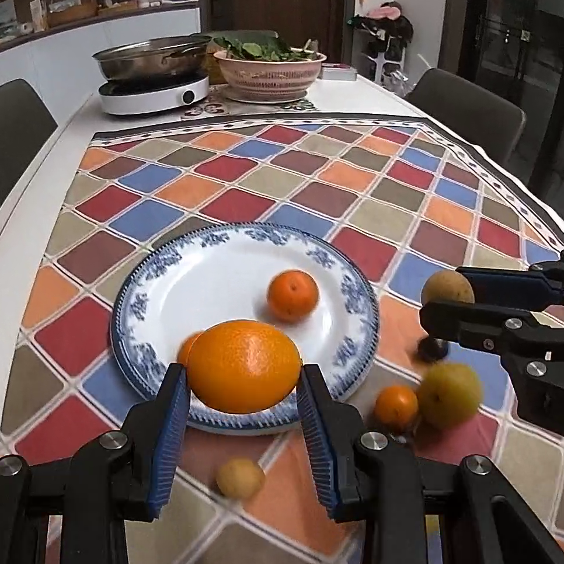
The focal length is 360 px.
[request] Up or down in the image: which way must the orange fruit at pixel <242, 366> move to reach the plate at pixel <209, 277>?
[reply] Up
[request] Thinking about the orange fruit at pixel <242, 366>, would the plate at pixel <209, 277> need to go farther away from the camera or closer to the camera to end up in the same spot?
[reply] Closer
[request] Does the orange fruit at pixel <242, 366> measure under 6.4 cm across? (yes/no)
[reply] Yes
